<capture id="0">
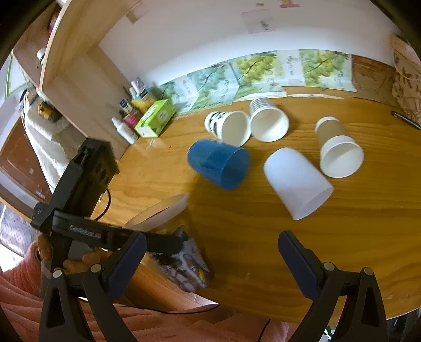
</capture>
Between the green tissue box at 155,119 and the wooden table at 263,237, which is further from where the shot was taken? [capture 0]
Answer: green tissue box
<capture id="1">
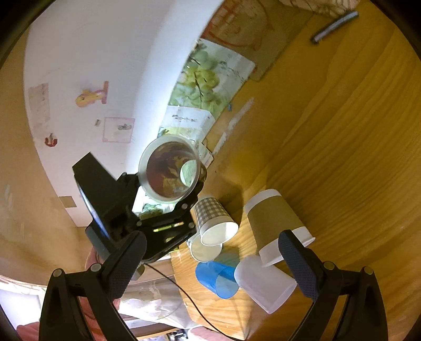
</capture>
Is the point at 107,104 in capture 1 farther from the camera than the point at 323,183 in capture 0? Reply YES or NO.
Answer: YES
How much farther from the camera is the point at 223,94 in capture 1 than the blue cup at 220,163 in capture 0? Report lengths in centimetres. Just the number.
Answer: 6.8
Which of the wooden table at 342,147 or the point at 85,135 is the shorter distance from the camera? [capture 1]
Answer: wooden table at 342,147
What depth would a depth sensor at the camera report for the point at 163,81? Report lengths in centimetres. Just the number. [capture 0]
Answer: 50.1
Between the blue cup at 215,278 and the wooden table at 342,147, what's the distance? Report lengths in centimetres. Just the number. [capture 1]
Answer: 28.9
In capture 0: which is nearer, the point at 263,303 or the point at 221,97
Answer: point at 263,303
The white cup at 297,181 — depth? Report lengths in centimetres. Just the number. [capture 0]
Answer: 17.7
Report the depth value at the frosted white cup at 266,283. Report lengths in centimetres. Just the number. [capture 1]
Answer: 17.8
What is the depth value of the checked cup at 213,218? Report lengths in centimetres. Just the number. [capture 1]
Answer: 27.3
